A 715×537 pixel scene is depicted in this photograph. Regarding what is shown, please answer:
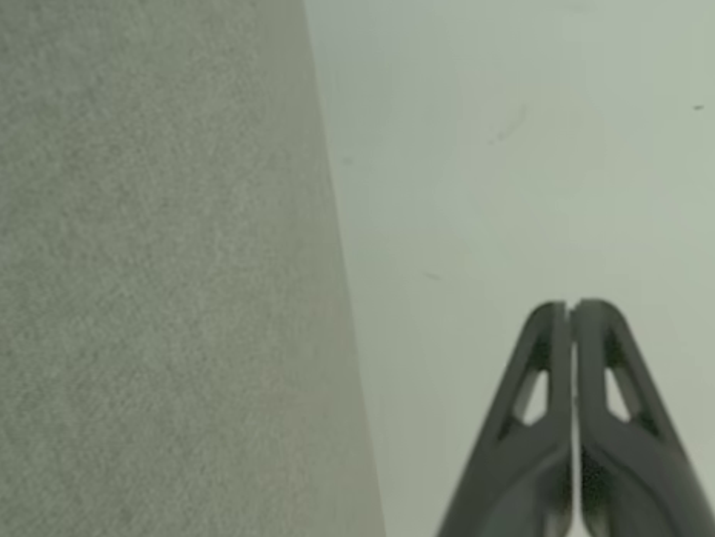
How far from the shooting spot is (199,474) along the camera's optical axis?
0.246 meters

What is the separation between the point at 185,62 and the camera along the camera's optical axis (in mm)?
232

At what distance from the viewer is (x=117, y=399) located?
0.209 m

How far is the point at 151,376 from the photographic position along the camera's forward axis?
22.2 cm

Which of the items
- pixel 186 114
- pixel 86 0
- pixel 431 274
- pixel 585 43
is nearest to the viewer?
pixel 86 0

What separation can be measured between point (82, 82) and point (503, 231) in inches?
19.75

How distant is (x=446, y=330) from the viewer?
743 mm

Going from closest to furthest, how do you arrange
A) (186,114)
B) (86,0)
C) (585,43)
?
(86,0) → (186,114) → (585,43)

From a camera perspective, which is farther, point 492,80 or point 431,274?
point 431,274

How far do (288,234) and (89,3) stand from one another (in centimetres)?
13.0

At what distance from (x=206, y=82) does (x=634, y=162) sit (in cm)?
43.1

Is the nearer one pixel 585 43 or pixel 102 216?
pixel 102 216

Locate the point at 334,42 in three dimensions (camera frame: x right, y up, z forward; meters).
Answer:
(-0.018, 0.175, 0.594)

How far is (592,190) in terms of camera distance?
606 millimetres

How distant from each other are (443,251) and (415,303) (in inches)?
2.75

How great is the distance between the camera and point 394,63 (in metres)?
0.591

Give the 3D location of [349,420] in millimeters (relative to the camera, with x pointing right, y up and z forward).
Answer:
(-2, -80, 414)

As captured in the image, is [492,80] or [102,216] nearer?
[102,216]

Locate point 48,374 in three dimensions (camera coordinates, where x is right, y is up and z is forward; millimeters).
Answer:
(-65, -23, 187)

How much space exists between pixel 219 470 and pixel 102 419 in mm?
63

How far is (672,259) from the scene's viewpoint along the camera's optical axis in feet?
2.035

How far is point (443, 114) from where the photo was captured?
605 mm

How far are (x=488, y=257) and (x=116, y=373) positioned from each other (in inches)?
19.74
